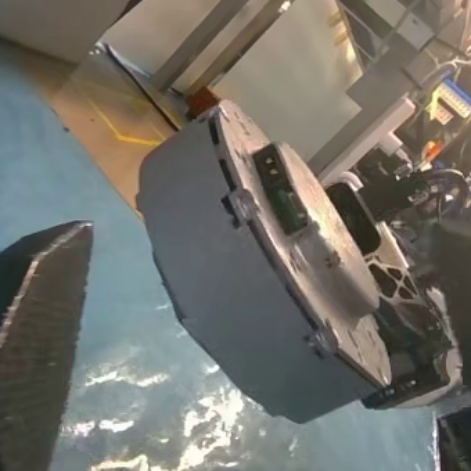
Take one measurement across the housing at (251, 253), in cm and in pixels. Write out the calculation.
Actual size ≈ 7.4 cm
Endpoints: (179, 133), (342, 405)
Size in pixels = √((342 - 179)² + (405 - 133)²) = 317 px
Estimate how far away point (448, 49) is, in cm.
91.0
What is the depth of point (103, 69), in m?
0.85
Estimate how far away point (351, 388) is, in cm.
12.1
